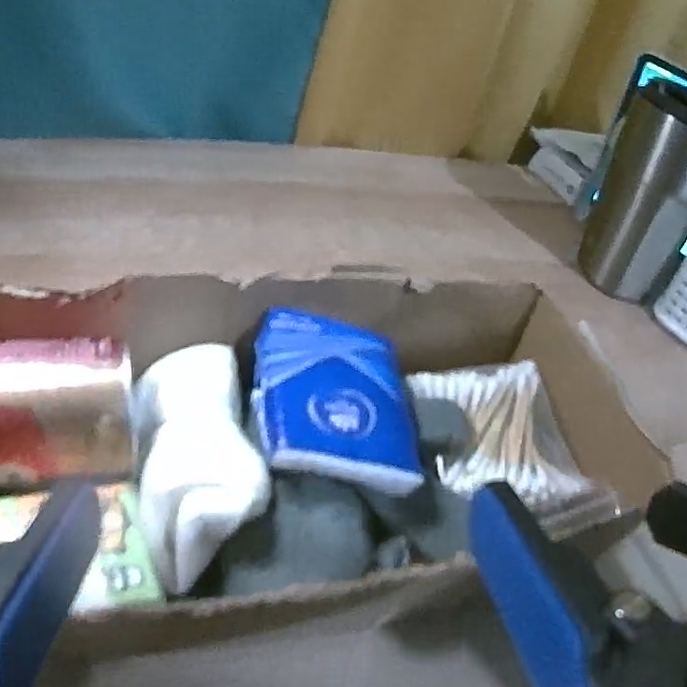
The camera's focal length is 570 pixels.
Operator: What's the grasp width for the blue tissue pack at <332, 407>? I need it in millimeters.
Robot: 59
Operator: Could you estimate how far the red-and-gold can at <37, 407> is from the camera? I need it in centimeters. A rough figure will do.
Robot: 17
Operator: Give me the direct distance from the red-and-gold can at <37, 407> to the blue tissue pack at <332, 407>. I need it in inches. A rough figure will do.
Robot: 4
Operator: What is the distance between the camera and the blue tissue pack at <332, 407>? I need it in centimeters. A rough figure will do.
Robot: 19
